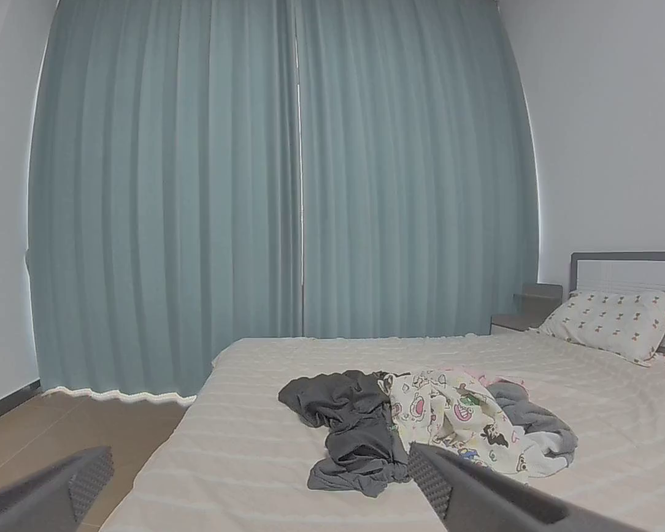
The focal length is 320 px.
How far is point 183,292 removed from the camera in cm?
157.0

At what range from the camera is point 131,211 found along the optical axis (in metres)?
1.513

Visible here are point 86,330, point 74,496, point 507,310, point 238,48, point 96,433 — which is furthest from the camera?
point 507,310

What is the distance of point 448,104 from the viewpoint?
1.939 m

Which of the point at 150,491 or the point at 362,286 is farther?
the point at 362,286

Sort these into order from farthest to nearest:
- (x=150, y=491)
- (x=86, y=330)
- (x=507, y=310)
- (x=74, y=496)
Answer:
(x=507, y=310) → (x=86, y=330) → (x=150, y=491) → (x=74, y=496)

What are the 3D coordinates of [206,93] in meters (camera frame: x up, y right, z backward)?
(1.006, -0.674, -1.602)

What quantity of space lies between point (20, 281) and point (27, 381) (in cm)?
63.2

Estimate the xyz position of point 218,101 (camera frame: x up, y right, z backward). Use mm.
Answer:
(948, -603, -1616)

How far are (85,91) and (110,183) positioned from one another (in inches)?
26.07

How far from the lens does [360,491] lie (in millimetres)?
446

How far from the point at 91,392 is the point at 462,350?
2.067 m

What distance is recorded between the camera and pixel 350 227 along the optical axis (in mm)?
1774

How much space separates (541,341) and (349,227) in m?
1.159

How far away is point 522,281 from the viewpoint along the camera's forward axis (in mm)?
2112

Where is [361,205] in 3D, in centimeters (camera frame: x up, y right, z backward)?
(33.5, 16.2, -179.0)

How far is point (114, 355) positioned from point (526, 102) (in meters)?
3.234

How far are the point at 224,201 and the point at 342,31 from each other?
1.335 metres

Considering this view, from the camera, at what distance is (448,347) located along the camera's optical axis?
1426mm

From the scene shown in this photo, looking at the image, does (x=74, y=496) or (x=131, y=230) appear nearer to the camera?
(x=74, y=496)

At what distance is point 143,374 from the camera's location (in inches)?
60.39

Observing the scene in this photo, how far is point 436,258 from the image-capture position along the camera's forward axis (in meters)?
1.900

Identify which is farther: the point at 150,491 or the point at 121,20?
the point at 121,20
